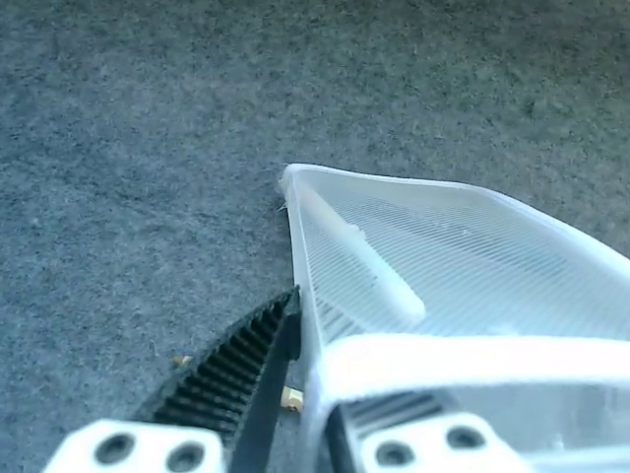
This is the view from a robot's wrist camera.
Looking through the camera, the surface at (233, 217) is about 27.9 centimetres away.
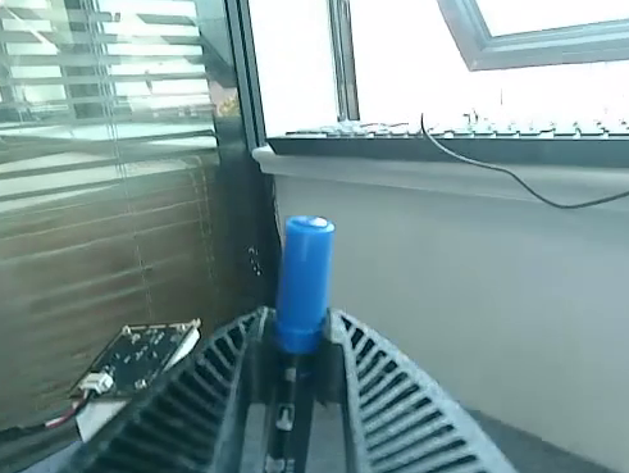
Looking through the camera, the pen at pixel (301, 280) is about 12.4 centimetres away.
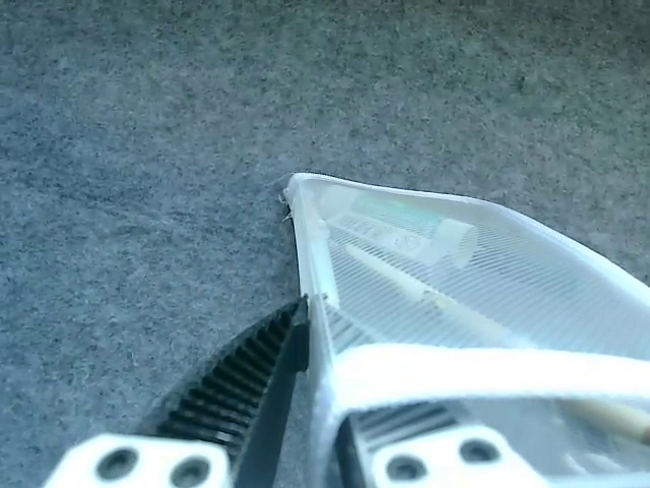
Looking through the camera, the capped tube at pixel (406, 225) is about 26.5 centimetres away.
